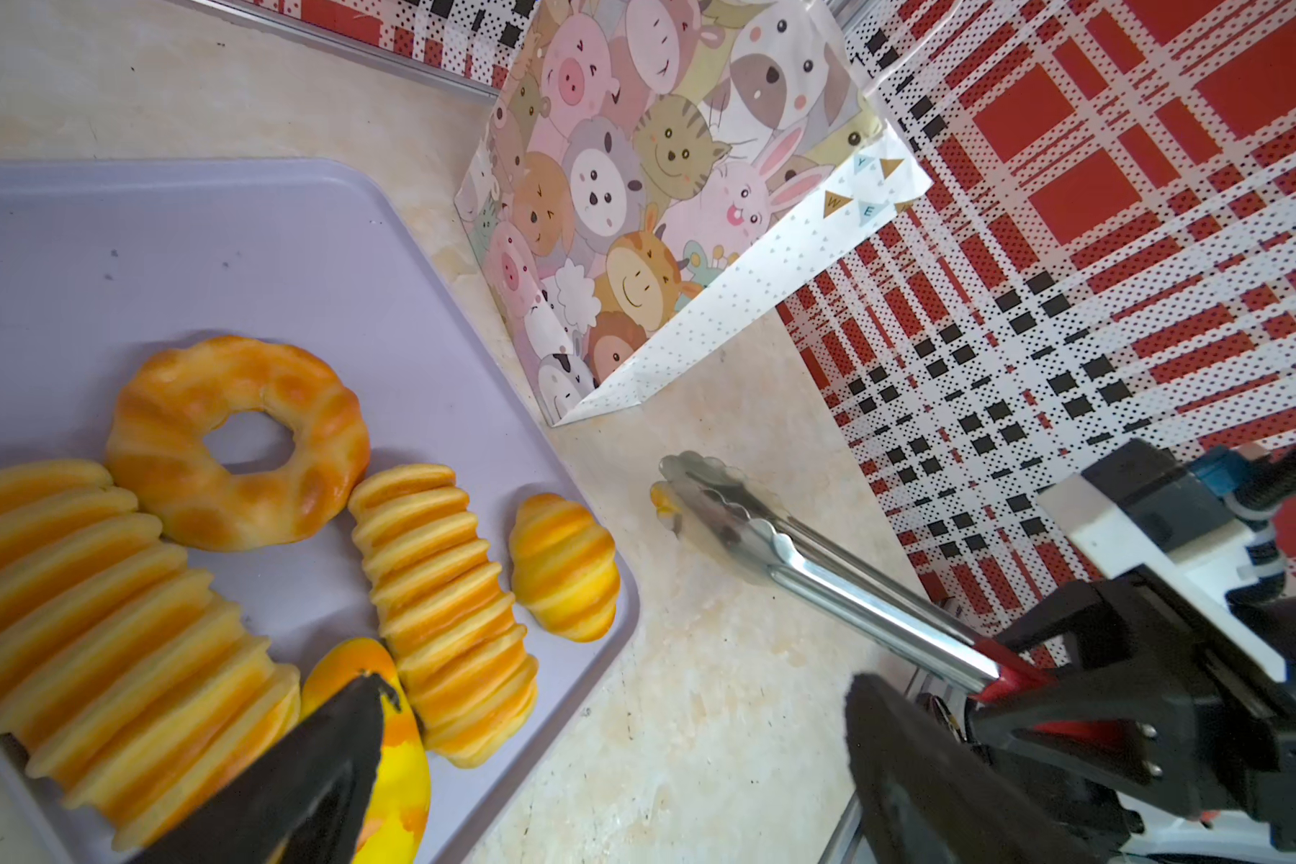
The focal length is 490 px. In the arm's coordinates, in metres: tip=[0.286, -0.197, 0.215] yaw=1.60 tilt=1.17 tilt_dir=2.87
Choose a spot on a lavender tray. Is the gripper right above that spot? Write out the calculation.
Lavender tray: pixel (83, 265)
Where the gripper would land: (386, 755)
Gap right in the image ≈ -0.185 m
Gap up in the image ≈ 0.191 m
Image right, in the arm's axes = (cos(yaw), sin(yaw)) = (cos(1.60), sin(1.60)) = (-0.029, 1.000)
Image up, in the arm's axes = (-sin(yaw), cos(yaw)) = (-1.000, -0.029)
Move = gap right * image right + gap up * image up = -0.185 * (-0.029, 1.000) + 0.191 * (-1.000, -0.029) = (-0.186, -0.191) m
New position = tip + move = (0.286, -0.197) + (-0.186, -0.191) = (0.100, -0.388) m
Length of the move = sqrt((-0.186)^2 + (-0.191)^2) = 0.267 m
Lined up (within 0.02 m)? 0.267 >= 0.02, so no
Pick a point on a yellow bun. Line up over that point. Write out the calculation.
Yellow bun: pixel (223, 511)
Where the gripper would land: (386, 755)
Gap right in the image ≈ -0.088 m
Gap up in the image ≈ 0.085 m
Image right, in the arm's axes = (cos(yaw), sin(yaw)) = (cos(1.60), sin(1.60)) = (-0.029, 1.000)
Image up, in the arm's axes = (-sin(yaw), cos(yaw)) = (-1.000, -0.029)
Move = gap right * image right + gap up * image up = -0.088 * (-0.029, 1.000) + 0.085 * (-1.000, -0.029) = (-0.082, -0.090) m
New position = tip + move = (0.286, -0.197) + (-0.082, -0.090) = (0.204, -0.287) m
Length of the move = sqrt((-0.082)^2 + (-0.090)^2) = 0.122 m
Lined up before the move (within 0.02 m)? 0.122 >= 0.02, so no
